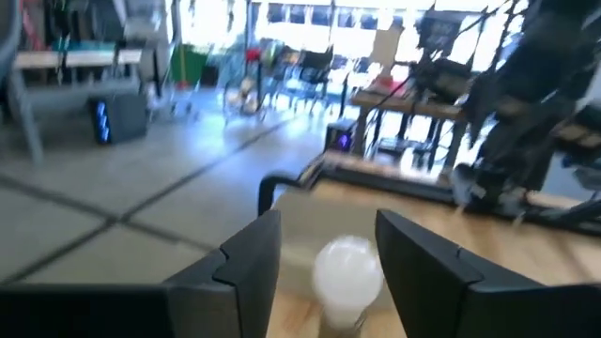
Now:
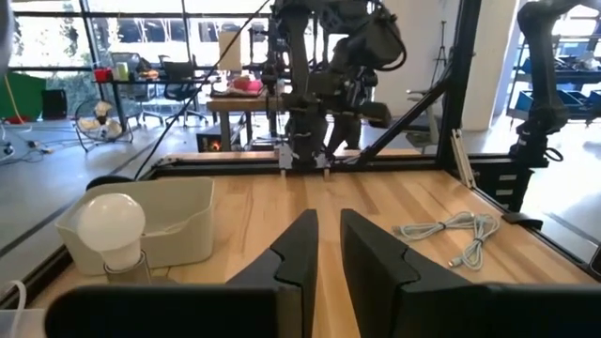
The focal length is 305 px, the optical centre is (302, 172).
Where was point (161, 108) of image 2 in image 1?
[293, 91]
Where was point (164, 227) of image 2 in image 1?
hidden
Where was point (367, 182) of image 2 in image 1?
[581, 252]
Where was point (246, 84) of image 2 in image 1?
[391, 84]
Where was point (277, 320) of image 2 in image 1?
on the gripper
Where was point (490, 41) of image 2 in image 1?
out of view
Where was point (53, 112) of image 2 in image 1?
[208, 84]
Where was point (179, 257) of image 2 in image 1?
hidden
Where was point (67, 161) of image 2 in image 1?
[211, 126]
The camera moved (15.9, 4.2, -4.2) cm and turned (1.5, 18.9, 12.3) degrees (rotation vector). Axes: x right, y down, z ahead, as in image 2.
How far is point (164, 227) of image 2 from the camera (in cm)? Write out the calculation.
Same point in image 1: hidden, so can't triangulate
Depth by eye ≈ 51.7 cm
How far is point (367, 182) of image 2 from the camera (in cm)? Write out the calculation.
Same point in image 1: (581, 252)
Lens distortion: small
Without the rotation = (581, 252) rotated by (-1.5, -18.9, -12.3) degrees = (445, 204)
Disparity in x = 445 - 367 = 78 px
Pixels from centre = 445 - 302 = 143 px
Depth = (focal length × move right - pixels from centre × move ahead) / disparity = (305 × 15.9 - 143 × (-4.2)) / 78 = (4849.5 - (-600.6)) / 78 = 5450.1 / 78 = 69.9 cm
